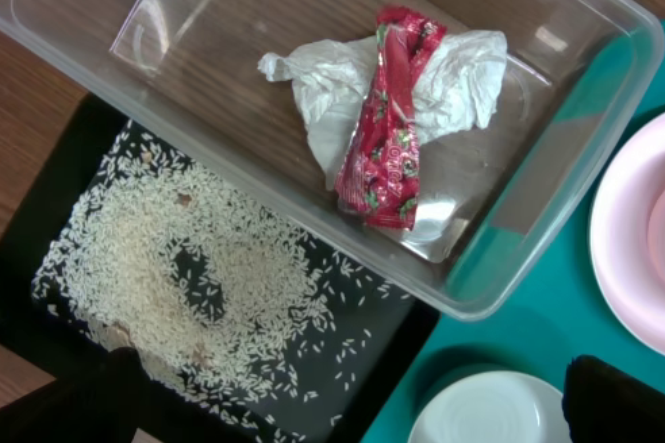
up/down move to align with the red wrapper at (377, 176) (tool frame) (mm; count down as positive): 23
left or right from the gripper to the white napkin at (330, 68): left
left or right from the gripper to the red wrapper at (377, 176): right
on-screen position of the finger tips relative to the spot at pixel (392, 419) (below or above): above
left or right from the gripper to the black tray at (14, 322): left
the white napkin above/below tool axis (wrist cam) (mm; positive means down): -37
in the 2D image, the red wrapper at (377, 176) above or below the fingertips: above
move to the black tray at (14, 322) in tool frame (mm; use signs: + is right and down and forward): [-247, 133, 176]
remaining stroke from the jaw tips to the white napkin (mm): 202
